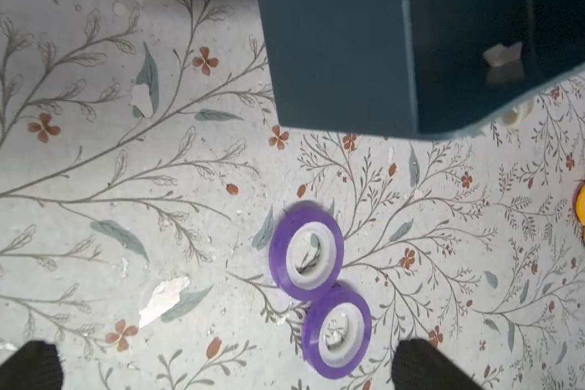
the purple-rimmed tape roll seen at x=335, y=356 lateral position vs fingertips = right 6.6 centimeters
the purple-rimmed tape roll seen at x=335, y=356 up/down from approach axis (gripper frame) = down 14.0 centimeters
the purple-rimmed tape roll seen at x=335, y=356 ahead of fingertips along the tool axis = 10.1 centimeters
